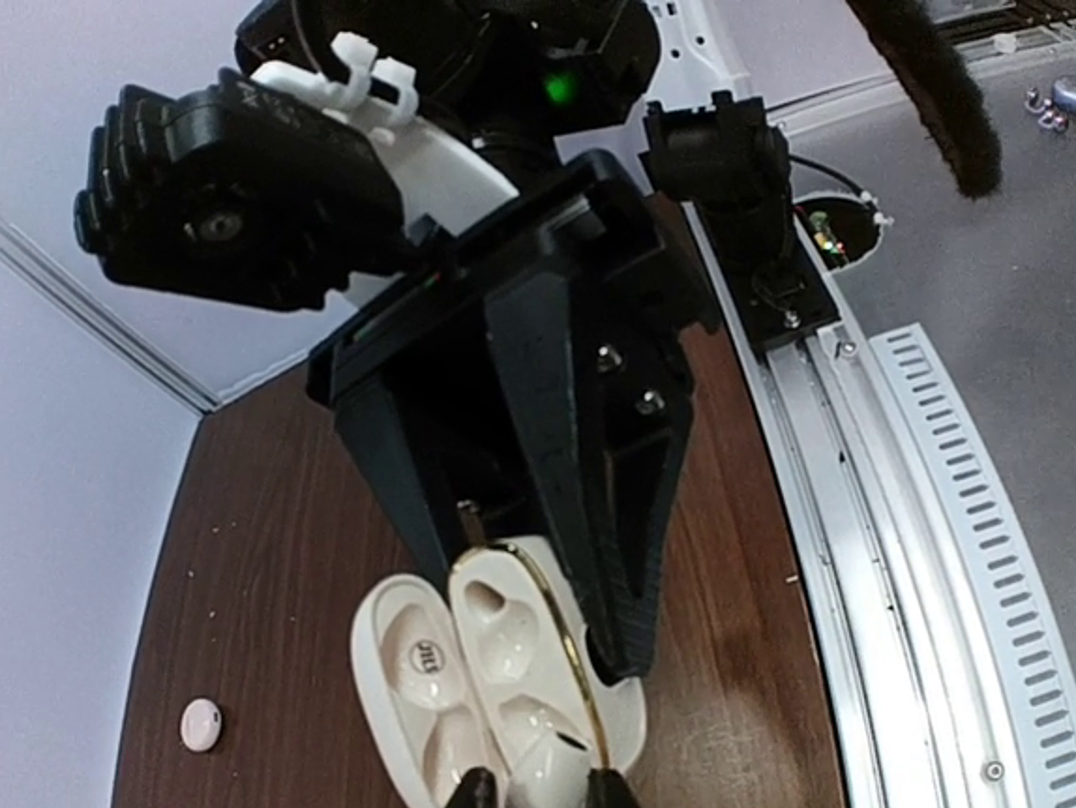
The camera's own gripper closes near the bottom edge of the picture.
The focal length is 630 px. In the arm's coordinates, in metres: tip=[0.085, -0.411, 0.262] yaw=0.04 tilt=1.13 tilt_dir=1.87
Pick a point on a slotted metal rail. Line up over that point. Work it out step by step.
Slotted metal rail: at (1001, 606)
Spot straight below the gripper: (542, 796)
Error right in the picture ≈ 0.141 m
Error up in the picture ≈ 0.087 m
Picture right, in the arm's axes = (cos(yaw), sin(yaw)) = (cos(0.04), sin(0.04)) = (0.999, 0.040)
Picture up, in the arm's axes = (-sin(yaw), cos(yaw)) = (-0.040, 0.999)
Move = error right × picture right + error up × picture up = 0.141 × (0.999, 0.040) + 0.087 × (-0.040, 0.999) = (0.137, 0.093) m
New position = tip + move = (0.085, -0.411) + (0.137, 0.093) = (0.222, -0.318) m
Distance to move = √(0.137² + 0.093²) = 0.166 m
Already lined up (within 0.02 m)? 0.166 ≥ 0.02, so no
